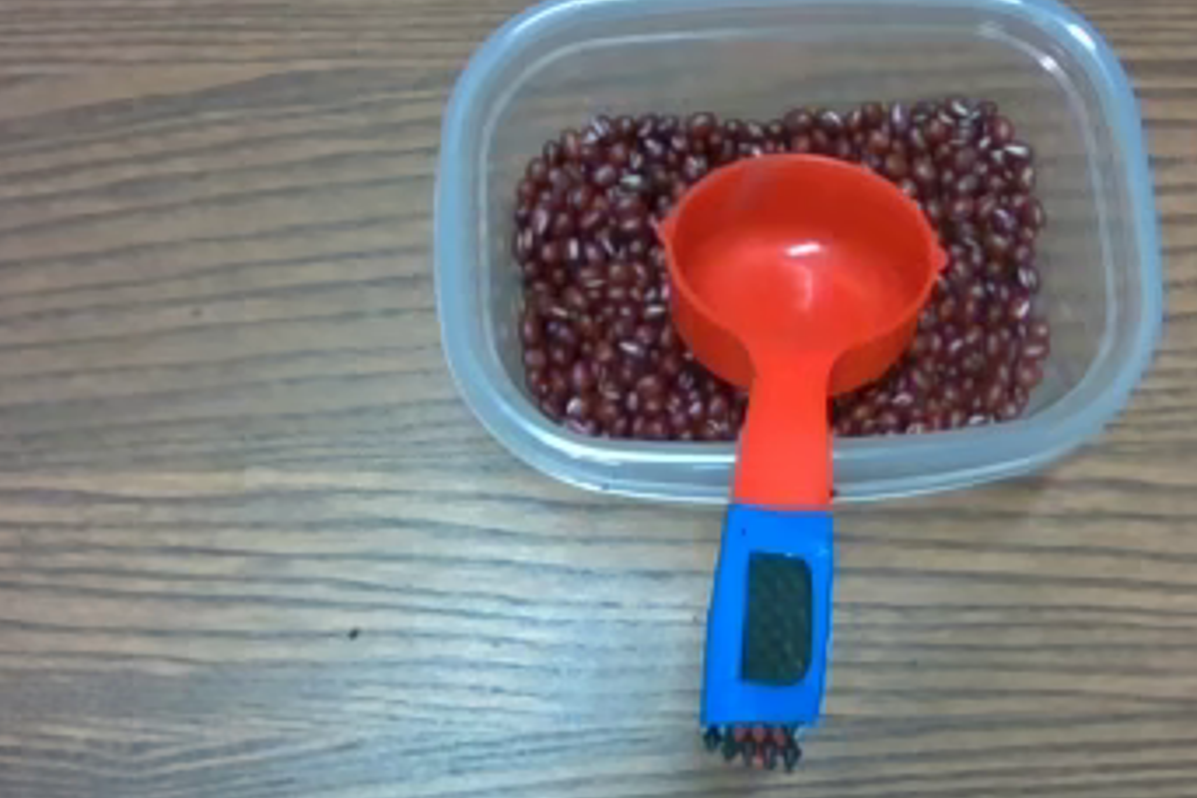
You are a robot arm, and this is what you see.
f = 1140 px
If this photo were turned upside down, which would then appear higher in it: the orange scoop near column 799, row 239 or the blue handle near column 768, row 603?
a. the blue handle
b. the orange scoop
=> a. the blue handle
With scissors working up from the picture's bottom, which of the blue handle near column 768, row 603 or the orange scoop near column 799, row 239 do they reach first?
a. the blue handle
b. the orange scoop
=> a. the blue handle
